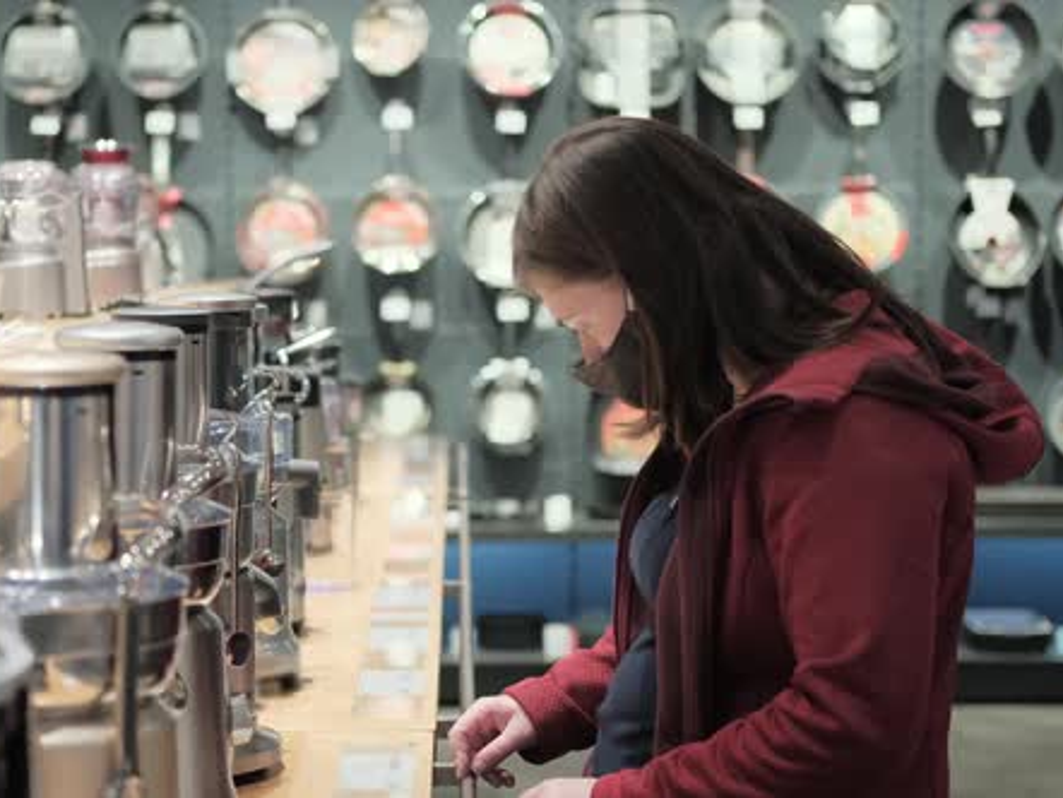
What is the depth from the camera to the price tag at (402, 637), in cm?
336.5
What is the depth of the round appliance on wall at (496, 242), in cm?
648.0
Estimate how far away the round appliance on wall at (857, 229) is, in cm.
645.7
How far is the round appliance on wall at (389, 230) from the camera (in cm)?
648.0
